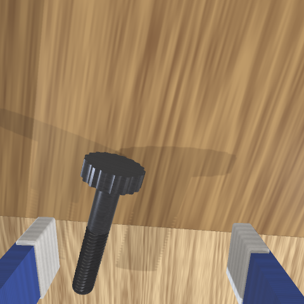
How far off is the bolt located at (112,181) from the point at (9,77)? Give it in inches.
4.0 in
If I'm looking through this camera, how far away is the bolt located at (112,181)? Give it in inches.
4.8 in
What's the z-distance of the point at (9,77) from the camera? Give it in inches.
5.8 in
